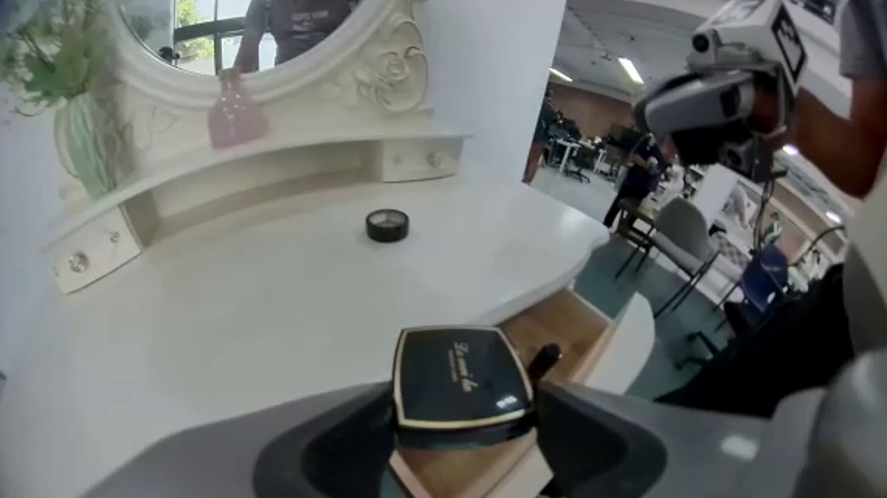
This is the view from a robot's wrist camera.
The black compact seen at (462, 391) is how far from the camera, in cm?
That's 9.5 centimeters.

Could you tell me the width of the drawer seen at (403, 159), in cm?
6.9 centimeters, roughly.

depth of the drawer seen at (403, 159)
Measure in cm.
Around 37.1 centimeters.

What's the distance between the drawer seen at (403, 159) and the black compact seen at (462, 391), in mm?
They're about 380 millimeters apart.

